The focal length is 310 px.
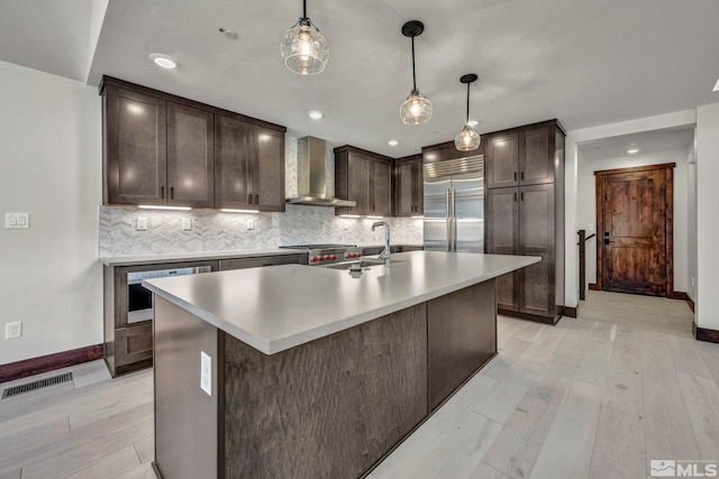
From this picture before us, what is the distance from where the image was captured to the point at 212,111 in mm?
3166

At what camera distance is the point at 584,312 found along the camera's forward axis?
4270 millimetres

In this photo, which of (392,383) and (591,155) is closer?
(392,383)

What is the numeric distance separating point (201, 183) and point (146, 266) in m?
0.99

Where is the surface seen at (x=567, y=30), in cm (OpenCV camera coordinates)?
(134, -134, 199)

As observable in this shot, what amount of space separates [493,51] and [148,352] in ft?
11.7

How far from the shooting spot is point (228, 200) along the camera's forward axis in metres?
3.34

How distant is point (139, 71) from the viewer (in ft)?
8.05

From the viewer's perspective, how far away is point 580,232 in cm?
524

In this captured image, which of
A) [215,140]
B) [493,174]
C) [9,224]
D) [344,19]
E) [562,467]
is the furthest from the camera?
[493,174]

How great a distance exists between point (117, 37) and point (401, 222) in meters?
4.78

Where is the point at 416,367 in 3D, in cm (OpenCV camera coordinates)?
(32, 73, 176)

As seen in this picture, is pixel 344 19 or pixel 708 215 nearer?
pixel 344 19

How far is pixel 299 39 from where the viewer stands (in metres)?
1.38

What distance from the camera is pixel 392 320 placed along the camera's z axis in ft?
5.20

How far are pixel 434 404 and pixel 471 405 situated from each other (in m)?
0.29

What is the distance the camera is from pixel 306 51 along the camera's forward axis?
1389 millimetres

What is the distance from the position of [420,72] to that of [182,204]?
2480 millimetres

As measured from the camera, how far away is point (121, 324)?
246 cm

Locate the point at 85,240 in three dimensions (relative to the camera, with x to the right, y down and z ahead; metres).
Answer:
(-2.43, 0.01, 2.75)

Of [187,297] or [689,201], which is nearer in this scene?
[187,297]

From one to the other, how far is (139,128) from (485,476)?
3.51 meters

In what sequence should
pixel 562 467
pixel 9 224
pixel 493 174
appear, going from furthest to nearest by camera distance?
pixel 493 174 > pixel 9 224 > pixel 562 467
